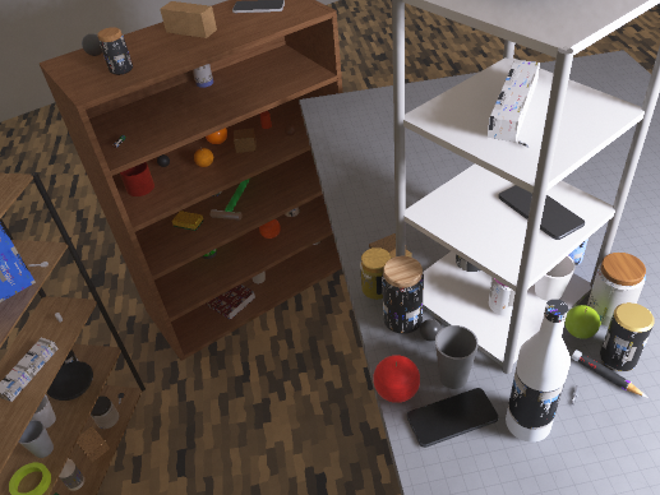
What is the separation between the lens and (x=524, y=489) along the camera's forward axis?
987 mm

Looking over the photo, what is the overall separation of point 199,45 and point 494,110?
1156 mm

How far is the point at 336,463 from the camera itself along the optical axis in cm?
202.3

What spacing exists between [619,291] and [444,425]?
405 millimetres

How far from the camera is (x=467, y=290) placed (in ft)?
4.216

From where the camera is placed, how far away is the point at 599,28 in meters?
0.755

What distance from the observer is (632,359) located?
3.597ft

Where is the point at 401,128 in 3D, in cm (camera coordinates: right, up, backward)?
(11.9, 19.6, -102.8)

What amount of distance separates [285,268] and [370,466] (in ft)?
3.137

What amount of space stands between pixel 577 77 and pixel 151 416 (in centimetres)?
179.9

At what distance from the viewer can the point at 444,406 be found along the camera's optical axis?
1.099 meters

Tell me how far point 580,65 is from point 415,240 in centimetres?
95.8

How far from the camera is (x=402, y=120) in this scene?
1.020 metres

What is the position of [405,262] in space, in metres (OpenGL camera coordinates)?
(0.142, -0.028, -1.170)

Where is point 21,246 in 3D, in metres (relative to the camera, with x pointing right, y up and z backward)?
(-0.869, 0.002, -1.810)

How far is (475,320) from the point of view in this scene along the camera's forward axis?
4.019 feet

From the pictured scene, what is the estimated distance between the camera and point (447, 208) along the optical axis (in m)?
1.163

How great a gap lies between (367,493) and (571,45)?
1581mm
